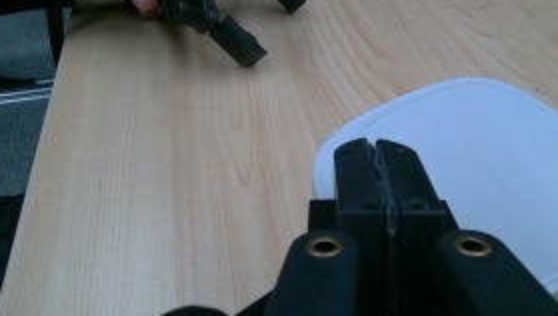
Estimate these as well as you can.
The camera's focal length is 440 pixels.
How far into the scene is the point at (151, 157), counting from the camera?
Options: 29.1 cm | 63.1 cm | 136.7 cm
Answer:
29.1 cm
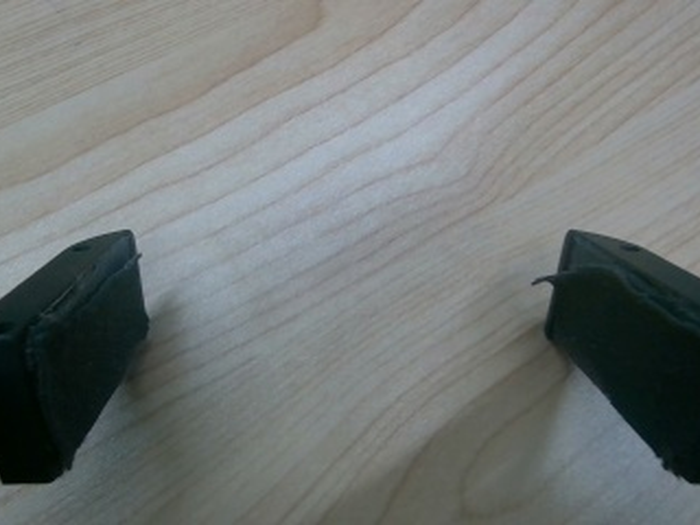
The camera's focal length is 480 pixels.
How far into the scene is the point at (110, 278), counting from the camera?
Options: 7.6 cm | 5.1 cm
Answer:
7.6 cm
